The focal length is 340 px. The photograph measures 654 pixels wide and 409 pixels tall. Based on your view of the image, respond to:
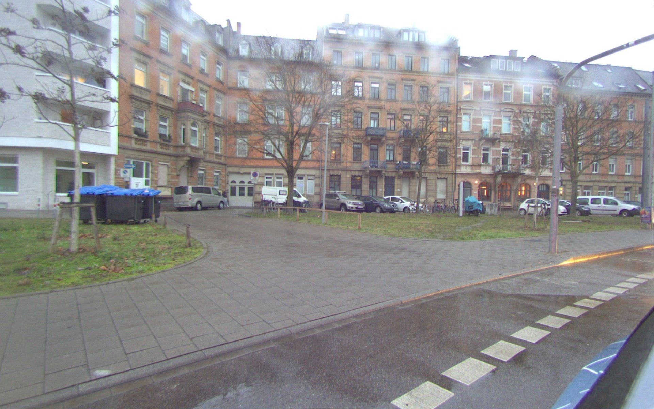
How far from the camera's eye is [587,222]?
836 inches

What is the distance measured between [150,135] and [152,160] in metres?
1.89

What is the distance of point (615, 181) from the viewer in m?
42.3

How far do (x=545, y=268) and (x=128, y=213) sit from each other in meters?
14.5

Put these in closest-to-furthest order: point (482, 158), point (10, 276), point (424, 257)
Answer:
point (10, 276), point (424, 257), point (482, 158)

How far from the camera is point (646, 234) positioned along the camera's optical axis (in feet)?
50.2

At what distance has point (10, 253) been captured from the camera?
7246 millimetres

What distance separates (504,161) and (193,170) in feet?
116

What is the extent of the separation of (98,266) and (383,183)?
34.7 metres

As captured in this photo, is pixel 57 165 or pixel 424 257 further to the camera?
pixel 57 165

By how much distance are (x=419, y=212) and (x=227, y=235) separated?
628 inches

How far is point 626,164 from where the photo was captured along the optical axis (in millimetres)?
42486

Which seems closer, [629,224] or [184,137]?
[629,224]

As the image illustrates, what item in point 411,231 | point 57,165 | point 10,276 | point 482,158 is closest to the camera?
point 10,276

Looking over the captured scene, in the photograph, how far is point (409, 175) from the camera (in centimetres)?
3925

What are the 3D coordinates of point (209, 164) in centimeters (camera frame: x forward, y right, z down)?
(3422, -1146, -350)

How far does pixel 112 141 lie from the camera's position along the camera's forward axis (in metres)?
24.1

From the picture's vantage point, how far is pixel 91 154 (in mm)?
24087

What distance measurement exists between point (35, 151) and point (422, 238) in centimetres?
2409

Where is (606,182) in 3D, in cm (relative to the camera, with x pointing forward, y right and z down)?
(4213, 3538, -218)

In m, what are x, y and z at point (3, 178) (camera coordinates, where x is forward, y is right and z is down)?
(22.14, -20.89, -1.40)

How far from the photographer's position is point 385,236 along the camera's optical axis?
11.4 meters

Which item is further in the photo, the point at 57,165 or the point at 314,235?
the point at 57,165
